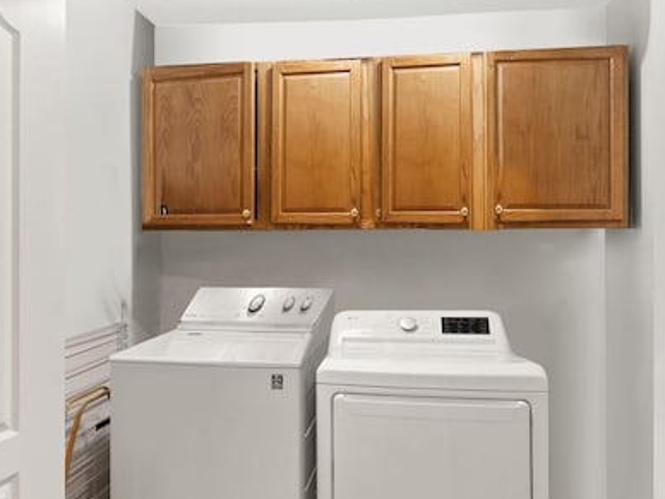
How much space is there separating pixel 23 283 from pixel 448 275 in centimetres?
189

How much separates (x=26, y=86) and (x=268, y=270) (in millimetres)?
1627

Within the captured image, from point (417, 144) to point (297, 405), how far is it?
112 cm

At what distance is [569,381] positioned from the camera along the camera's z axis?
269cm

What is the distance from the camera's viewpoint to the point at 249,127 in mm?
2493

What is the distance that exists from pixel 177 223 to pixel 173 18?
3.37ft

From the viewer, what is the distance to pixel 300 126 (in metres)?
2.48

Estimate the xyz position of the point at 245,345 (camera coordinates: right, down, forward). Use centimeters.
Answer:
(-32, 36, 223)

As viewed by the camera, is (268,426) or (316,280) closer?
(268,426)

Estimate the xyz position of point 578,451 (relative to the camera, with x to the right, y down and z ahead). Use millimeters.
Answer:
(1102, 906, 2677)

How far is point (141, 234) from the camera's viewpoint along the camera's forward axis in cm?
277

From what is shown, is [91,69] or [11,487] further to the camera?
[91,69]

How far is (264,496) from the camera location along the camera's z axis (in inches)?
79.9

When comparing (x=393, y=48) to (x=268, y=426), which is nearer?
(x=268, y=426)

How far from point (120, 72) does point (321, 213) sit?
1077mm

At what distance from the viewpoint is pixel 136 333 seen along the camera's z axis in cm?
269

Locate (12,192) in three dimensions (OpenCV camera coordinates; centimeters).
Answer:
(-74, -13, 139)

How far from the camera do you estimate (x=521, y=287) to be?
274 centimetres

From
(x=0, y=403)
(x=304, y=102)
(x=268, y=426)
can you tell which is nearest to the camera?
(x=0, y=403)

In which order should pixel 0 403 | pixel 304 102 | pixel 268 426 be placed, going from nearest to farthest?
pixel 0 403 → pixel 268 426 → pixel 304 102

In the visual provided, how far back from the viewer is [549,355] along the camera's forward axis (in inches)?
107

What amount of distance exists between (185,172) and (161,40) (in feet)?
2.77

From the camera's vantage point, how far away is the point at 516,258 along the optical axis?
108 inches
